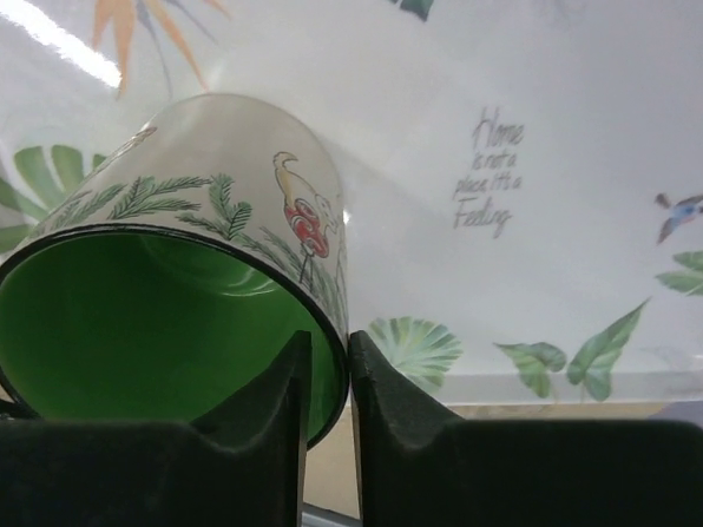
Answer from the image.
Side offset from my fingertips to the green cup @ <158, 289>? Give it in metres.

left by 0.073 metres

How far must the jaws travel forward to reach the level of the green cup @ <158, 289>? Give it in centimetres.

4.1 centimetres

